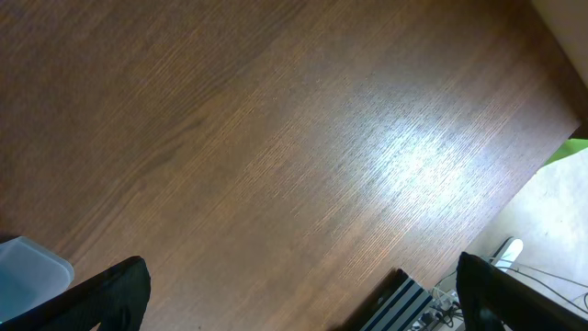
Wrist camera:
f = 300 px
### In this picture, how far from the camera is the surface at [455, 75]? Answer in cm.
37.2 centimeters.

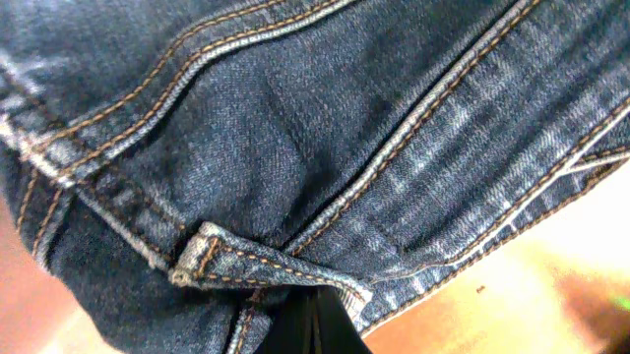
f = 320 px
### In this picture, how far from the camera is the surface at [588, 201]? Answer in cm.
31.6 centimeters.

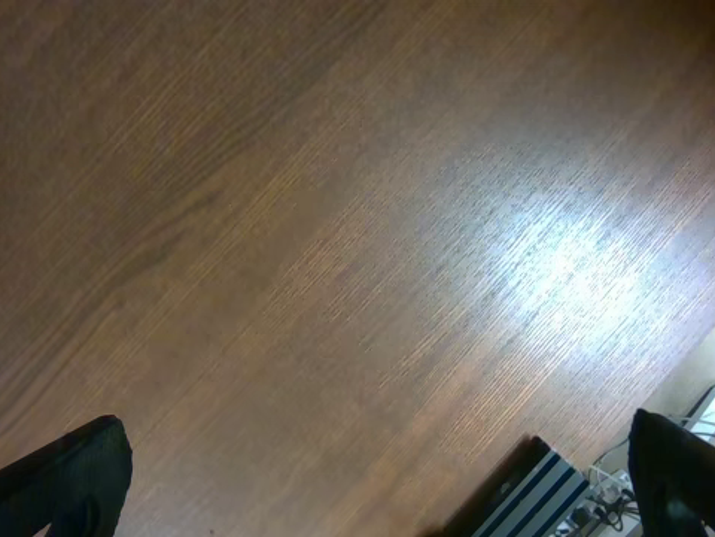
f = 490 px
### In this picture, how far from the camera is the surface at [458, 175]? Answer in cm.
35.4 centimeters.

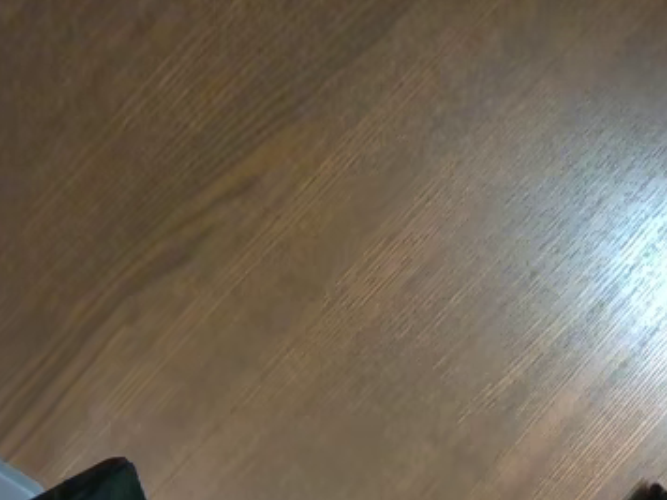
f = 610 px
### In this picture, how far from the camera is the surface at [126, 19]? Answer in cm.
32.6 centimeters.

